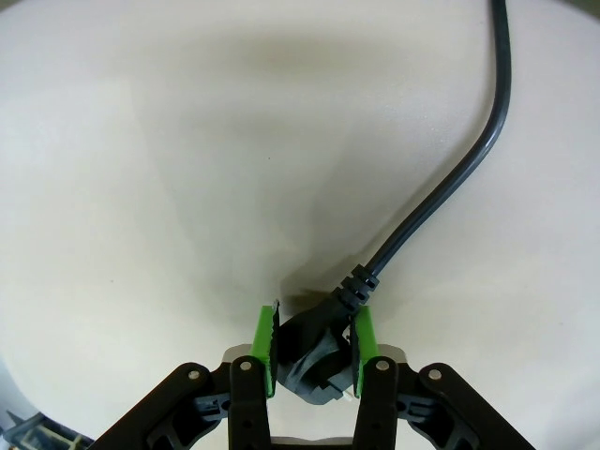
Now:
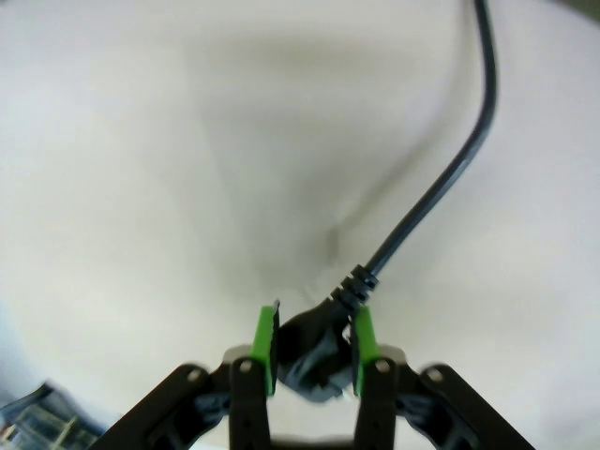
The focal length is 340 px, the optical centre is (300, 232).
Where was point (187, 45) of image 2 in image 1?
[132, 79]
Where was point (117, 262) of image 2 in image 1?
[90, 307]
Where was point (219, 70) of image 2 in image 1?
[167, 105]
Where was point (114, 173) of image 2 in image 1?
[75, 220]
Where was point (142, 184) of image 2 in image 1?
[103, 230]
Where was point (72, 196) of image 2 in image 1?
[40, 242]
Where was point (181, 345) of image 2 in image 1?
hidden
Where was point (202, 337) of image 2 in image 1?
hidden
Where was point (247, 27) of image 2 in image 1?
[193, 53]
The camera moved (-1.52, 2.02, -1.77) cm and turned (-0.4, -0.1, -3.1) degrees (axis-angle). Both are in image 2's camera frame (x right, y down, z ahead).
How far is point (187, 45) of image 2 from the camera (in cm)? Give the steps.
In image 1: (132, 79)
Lens distortion: too large to triangulate
Depth by eye ~ 14.8 cm
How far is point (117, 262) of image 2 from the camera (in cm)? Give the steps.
In image 1: (90, 307)
Lens distortion: too large to triangulate
Depth by eye ~ 20.8 cm
